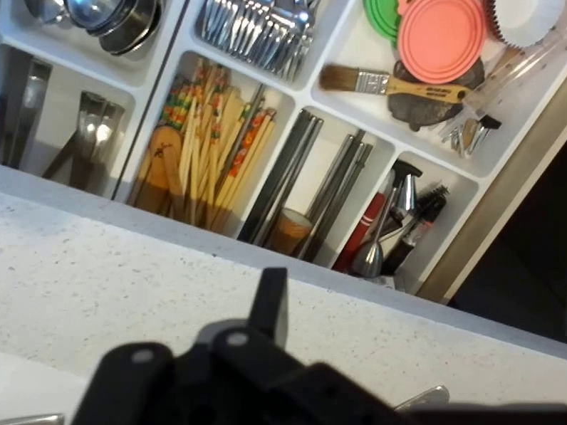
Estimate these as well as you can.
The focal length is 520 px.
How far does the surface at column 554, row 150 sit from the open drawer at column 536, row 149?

approx. 1.9 centimetres

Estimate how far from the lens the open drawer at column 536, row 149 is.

approx. 53.3 centimetres

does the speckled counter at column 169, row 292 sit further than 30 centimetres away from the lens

yep

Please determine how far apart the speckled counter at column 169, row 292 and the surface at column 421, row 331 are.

approx. 24.9 centimetres

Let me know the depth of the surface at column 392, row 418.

approx. 8.1 centimetres

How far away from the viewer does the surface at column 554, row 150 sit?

approx. 51.8 centimetres

